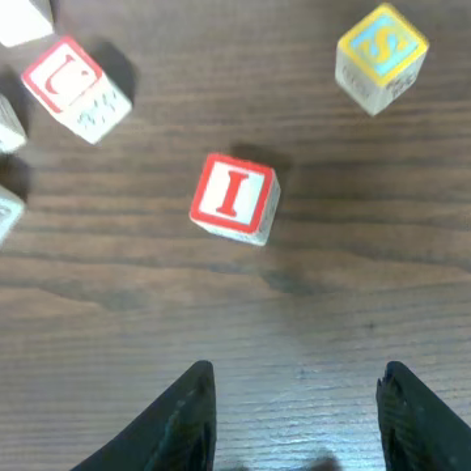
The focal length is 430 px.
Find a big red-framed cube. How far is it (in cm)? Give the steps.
Position in the image: (68, 83)
Endpoints: (52, 114), (101, 70)
Apparent size = √((101 − 52)² + (114 − 70)²) = 66 px
True size ≈ 3.0 cm
Distance = focal length × true size ÷ apparent size = 430 × 3.0 ÷ 66 = 19.5 cm
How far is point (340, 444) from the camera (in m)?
0.189
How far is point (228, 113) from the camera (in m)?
0.218
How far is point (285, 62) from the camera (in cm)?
22.0
